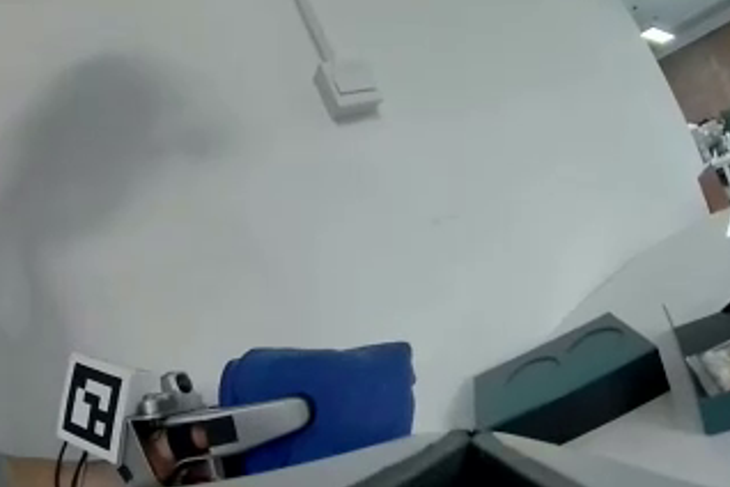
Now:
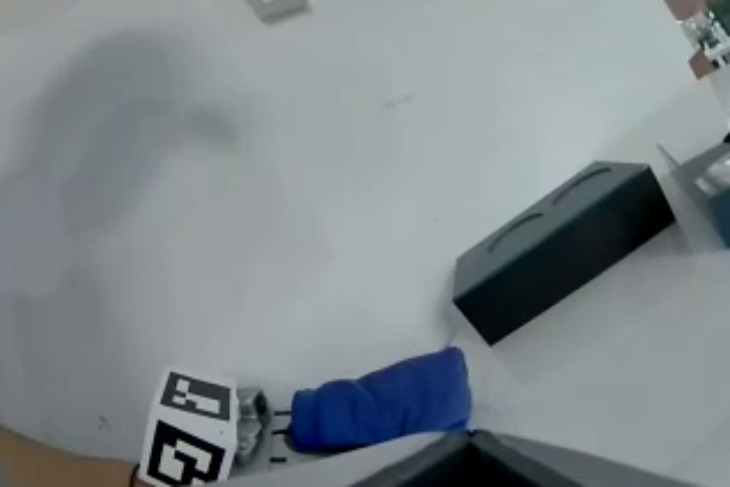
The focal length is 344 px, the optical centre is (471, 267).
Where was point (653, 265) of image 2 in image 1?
[647, 432]
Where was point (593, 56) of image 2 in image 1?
[614, 178]
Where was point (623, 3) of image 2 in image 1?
[647, 122]
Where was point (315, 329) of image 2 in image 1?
hidden
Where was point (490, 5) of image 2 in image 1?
[532, 126]
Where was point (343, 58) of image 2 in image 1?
[400, 171]
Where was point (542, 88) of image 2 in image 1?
[566, 212]
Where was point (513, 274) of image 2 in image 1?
[530, 419]
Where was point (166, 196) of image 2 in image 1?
[222, 283]
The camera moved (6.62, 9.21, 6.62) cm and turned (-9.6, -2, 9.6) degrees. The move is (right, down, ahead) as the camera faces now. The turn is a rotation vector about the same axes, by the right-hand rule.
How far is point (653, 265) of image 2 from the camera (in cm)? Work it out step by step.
Same point in image 1: (647, 432)
Lens distortion: too large to triangulate
Estimated depth ~ 29.6 cm
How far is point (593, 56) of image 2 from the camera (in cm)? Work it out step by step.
Same point in image 1: (614, 178)
Lens distortion: too large to triangulate
Estimated depth ~ 87.7 cm
